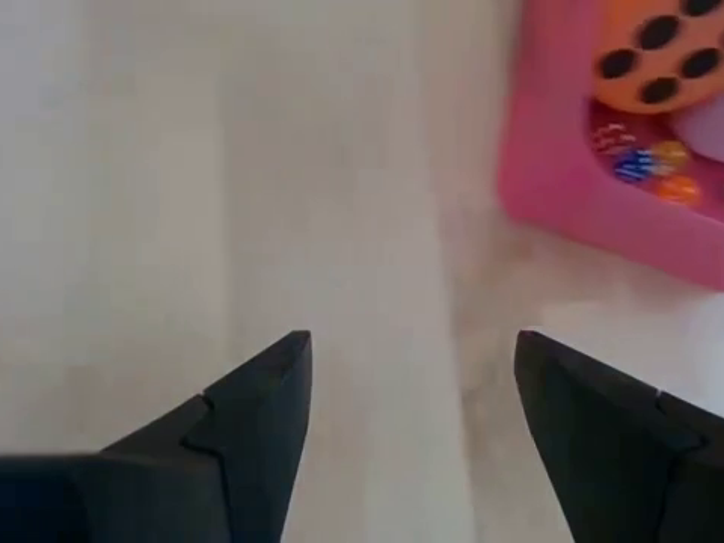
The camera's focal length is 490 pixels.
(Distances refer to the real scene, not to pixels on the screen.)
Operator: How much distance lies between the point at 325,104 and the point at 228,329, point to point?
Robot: 4.1 in.
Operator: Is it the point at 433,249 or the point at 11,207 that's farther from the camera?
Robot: The point at 433,249.
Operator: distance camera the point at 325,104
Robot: 8.4 in.
